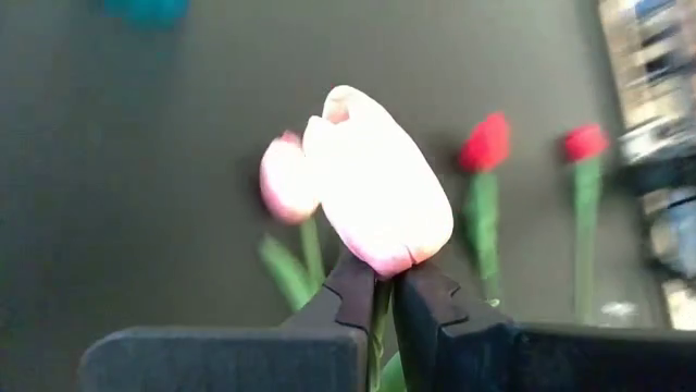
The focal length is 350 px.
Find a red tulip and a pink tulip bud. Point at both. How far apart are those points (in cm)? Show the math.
Red tulip: pixel (484, 151), depth ≈ 31.8 cm
Pink tulip bud: pixel (288, 195), depth ≈ 20.1 cm
Difference in the image plane ≈ 16.1 cm
Depth difference = 31.8 − 20.1 = 11.7 cm
Total distance = √(difference in the image plane² + depth difference²) = √(16.1² + 11.7²) = 19.9 cm
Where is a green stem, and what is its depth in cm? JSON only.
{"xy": [308, 228], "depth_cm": 23.5}
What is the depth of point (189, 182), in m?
0.195
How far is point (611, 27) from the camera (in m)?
0.597
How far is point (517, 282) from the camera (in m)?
0.370
